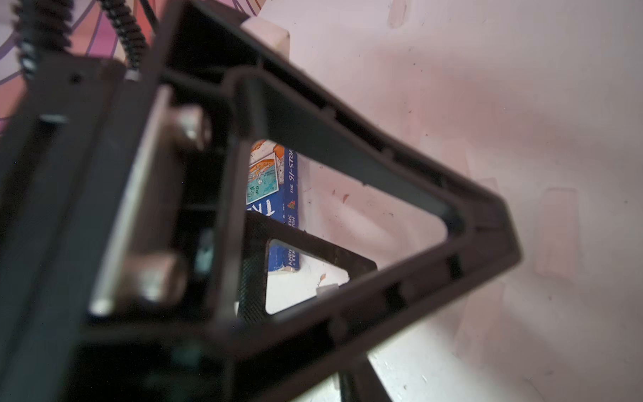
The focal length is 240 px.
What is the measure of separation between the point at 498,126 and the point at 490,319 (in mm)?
110

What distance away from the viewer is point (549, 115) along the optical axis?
5.89 inches

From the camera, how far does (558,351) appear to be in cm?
12.2

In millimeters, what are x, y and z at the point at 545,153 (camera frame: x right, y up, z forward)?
(128, 26, 145)

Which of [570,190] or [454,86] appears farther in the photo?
[454,86]

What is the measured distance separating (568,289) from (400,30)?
0.708ft

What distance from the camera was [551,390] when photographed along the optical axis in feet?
0.391

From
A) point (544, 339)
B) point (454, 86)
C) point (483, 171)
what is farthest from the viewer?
point (454, 86)

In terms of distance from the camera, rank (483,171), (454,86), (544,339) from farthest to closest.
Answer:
(454,86)
(483,171)
(544,339)

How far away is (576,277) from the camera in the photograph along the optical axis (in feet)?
0.413

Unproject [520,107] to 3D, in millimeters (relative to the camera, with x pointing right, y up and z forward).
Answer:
(124, 55, 158)

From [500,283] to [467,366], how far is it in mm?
46

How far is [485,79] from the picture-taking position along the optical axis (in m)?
0.174

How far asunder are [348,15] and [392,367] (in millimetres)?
309

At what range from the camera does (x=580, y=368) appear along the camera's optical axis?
4.61 inches

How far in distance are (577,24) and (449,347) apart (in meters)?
0.197

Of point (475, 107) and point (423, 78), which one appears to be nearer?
point (475, 107)

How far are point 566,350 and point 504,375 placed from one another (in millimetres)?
29

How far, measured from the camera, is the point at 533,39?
16.5cm

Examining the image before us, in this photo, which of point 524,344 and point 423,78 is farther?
point 423,78

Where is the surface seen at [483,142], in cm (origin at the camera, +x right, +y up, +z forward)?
(10.5, 3.6, 16.3)

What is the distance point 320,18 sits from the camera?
0.947 ft

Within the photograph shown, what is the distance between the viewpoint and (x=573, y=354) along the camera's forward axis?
4.69 inches
